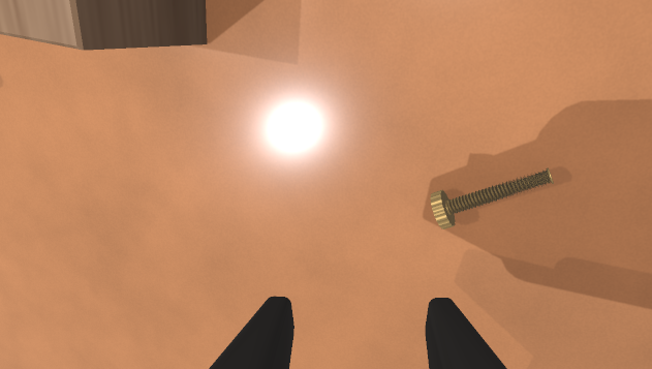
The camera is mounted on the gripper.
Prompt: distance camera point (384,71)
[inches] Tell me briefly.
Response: I'd estimate 4.8 inches.

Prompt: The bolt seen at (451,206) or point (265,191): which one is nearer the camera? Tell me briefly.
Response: That would be the bolt seen at (451,206).

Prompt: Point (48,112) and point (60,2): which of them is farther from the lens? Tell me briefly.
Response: Point (48,112) is deeper.

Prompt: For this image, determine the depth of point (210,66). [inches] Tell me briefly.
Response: 5.6 inches, roughly.

